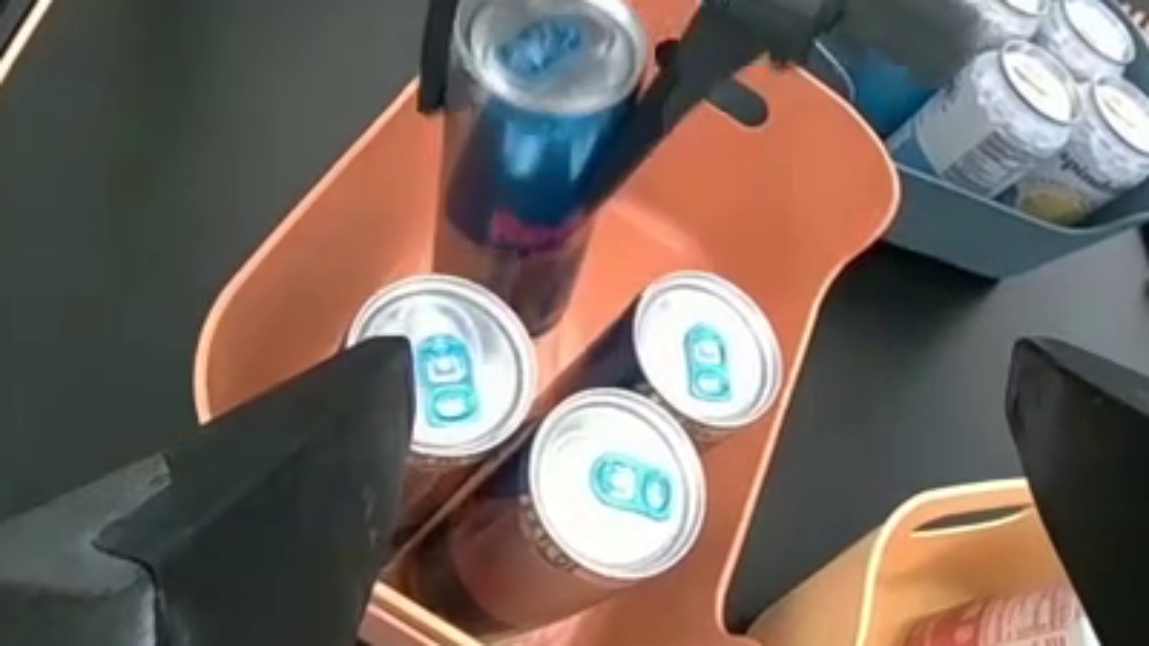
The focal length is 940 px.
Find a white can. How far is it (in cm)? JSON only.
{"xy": [1115, 147], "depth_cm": 49.4}
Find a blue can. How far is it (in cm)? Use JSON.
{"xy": [547, 44], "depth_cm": 24.2}
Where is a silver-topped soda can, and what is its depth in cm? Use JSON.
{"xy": [581, 521], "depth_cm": 24.0}
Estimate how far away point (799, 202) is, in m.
0.431
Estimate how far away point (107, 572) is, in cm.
5.7
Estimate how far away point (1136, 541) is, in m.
0.084
